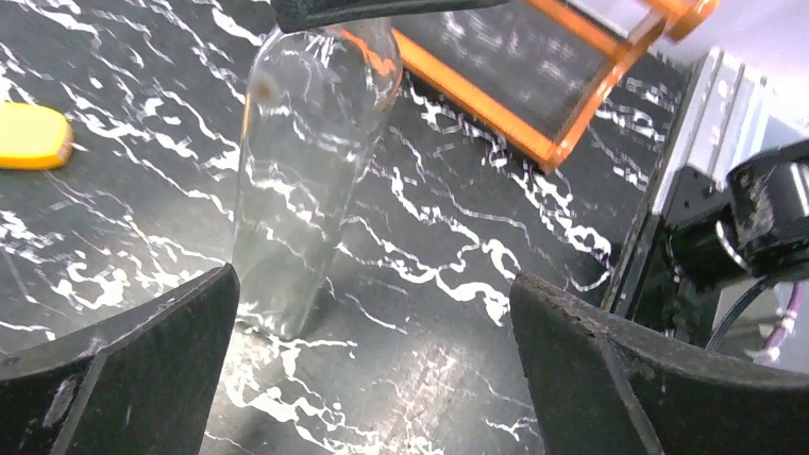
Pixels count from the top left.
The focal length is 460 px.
Is the small yellow block right of the gripper or left of it?
=> Left.
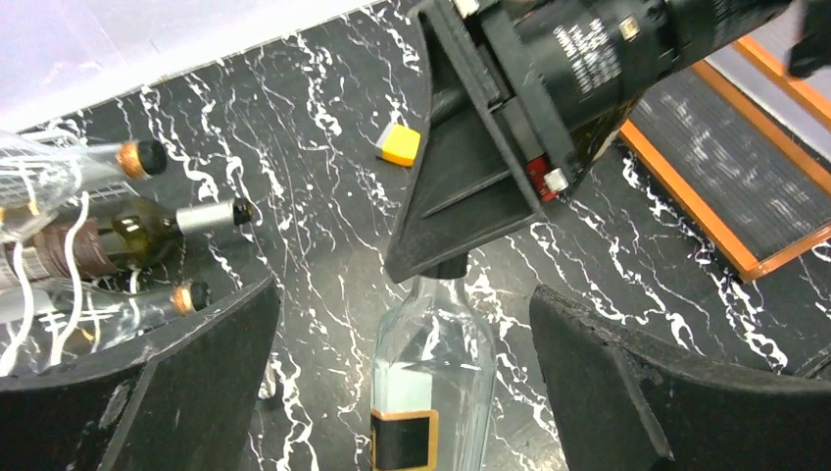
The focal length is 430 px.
Is the white label at pixel (x=587, y=44) right of the gripper or left of it?
=> Right.
